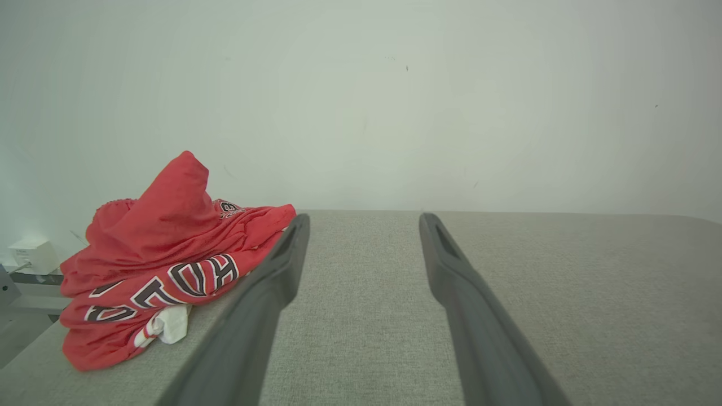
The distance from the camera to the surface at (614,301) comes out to twenty-seven centimetres.
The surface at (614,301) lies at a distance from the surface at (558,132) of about forty-four centimetres.
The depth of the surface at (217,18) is fifty-two centimetres.
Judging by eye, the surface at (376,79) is fifty-six centimetres from the camera.
